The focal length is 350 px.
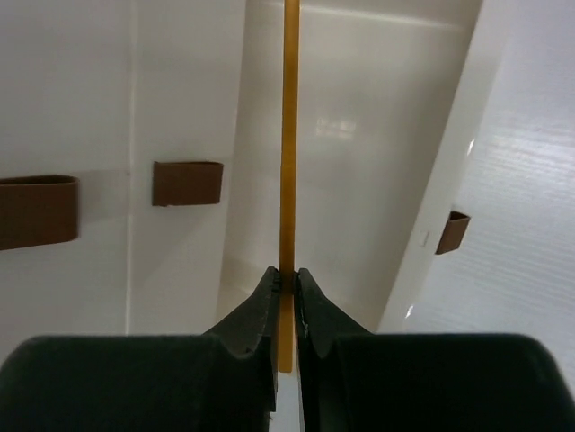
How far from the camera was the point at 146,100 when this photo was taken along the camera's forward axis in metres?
0.144

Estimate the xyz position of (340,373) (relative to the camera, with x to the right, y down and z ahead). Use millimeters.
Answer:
(4, 14, 32)

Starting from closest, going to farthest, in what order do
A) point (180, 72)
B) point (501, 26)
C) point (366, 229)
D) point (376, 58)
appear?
point (180, 72), point (501, 26), point (376, 58), point (366, 229)

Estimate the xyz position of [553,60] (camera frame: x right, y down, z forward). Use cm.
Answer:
(15.0, -9.0, 20.0)

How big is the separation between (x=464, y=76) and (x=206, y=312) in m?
0.218

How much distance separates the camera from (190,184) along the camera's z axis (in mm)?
170

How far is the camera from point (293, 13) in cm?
11.7

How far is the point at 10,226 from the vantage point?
0.355 feet

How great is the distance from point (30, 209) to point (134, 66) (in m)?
0.064

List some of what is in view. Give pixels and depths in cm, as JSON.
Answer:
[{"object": "orange stick", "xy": [289, 135], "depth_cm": 12.1}, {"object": "open drawer", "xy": [359, 180], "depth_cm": 25.9}]

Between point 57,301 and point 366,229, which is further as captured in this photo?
point 366,229

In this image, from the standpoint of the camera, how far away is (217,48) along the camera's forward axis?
0.175 m

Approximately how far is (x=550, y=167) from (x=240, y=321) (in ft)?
0.711

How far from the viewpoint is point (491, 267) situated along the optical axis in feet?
0.771

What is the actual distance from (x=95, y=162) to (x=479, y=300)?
244 mm

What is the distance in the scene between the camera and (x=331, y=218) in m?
0.273

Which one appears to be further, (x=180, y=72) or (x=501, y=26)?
(x=501, y=26)

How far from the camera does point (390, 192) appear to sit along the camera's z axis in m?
0.252
